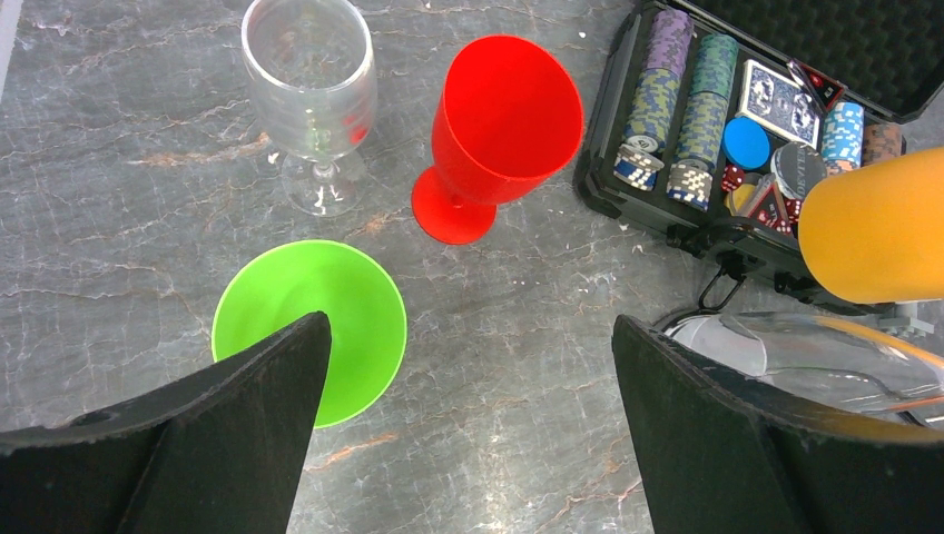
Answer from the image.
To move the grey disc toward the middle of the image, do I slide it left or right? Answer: left
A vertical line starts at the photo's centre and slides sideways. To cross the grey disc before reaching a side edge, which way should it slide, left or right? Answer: right
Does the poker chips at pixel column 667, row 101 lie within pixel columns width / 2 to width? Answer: yes
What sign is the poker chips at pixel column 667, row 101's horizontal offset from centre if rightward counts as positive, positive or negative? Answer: positive
